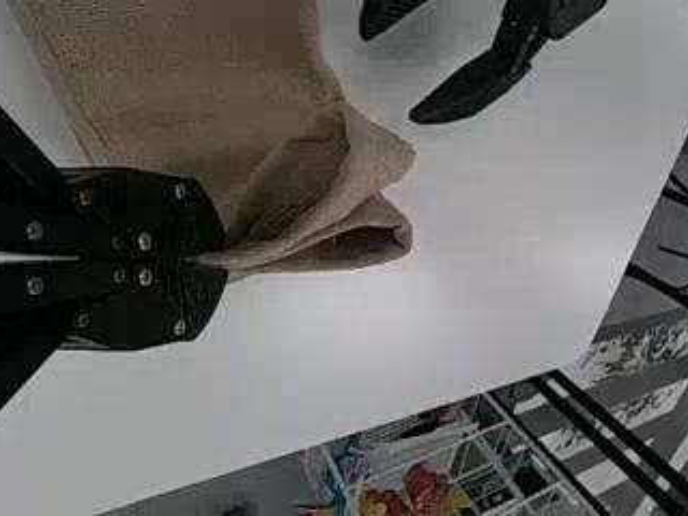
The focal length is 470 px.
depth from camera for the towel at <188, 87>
30.5 centimeters
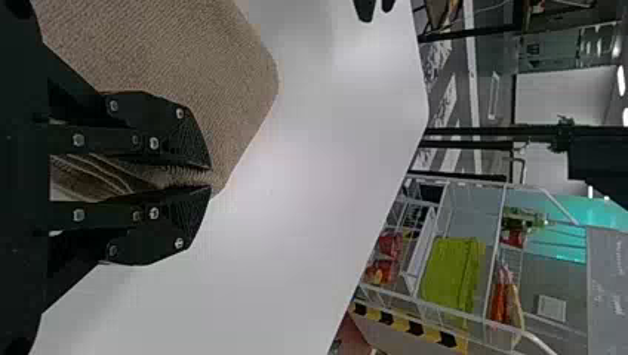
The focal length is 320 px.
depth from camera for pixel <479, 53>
560.1 centimeters
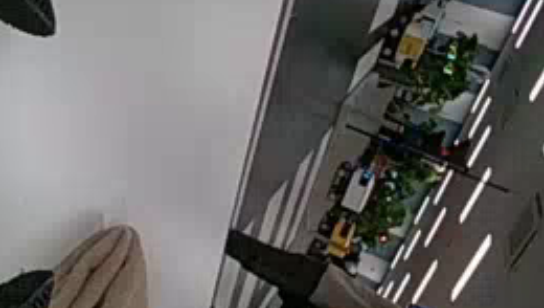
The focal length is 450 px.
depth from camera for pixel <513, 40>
932.6 centimeters
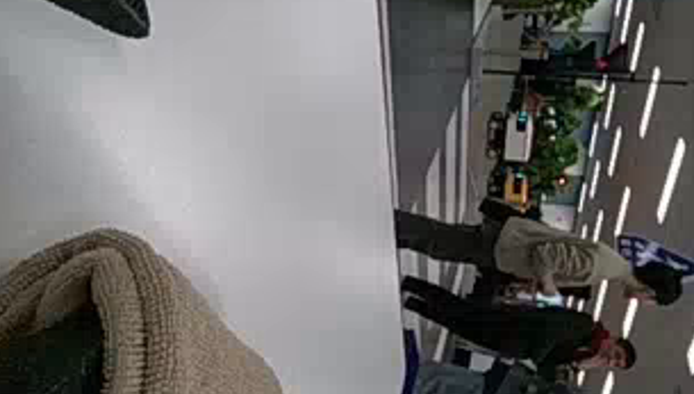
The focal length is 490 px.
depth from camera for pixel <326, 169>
43.7 centimeters
